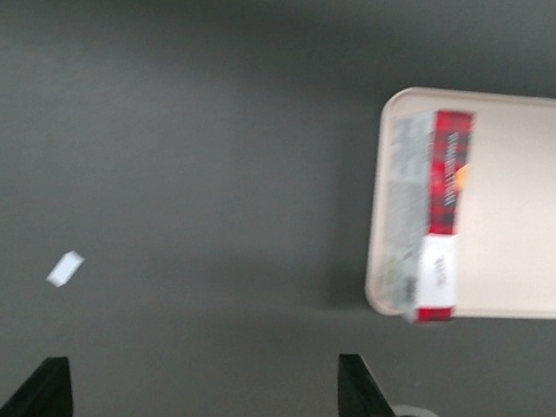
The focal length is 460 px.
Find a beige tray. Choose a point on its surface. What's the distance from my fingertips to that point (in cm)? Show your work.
Where the fingertips would meet: pixel (200, 358), depth: about 16.3 cm
Beige tray: pixel (534, 204), depth: about 56.3 cm
Ahead = object depth - fingertip depth = 56.3 - 16.3 = 40.0 cm
Right of the fingertips: about 38.3 cm
Down from the fingertips: about -6.1 cm
Straight-line distance = sqrt(ahead^2 + right^2 + down^2) = sqrt(40.0^2 + 38.3^2 + (-6.1)^2) = 55.7 cm
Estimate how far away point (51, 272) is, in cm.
50.8
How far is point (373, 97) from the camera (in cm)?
53.0
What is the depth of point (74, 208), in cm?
50.5
